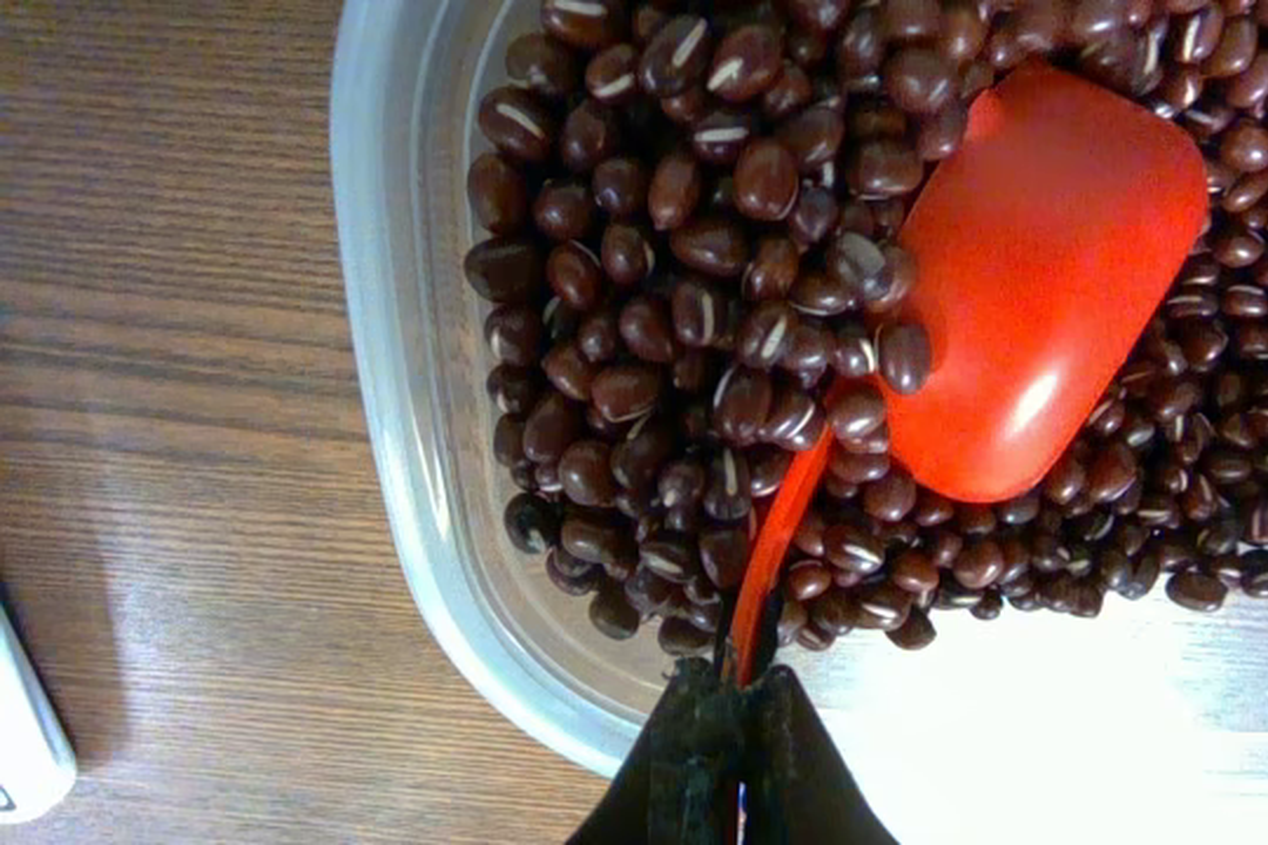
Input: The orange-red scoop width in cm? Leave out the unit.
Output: 3.5
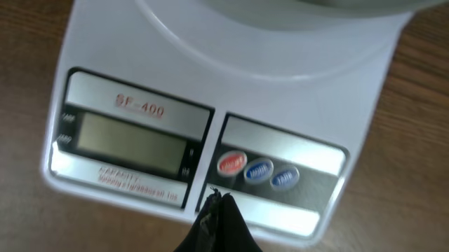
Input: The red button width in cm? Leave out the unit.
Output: 1.4
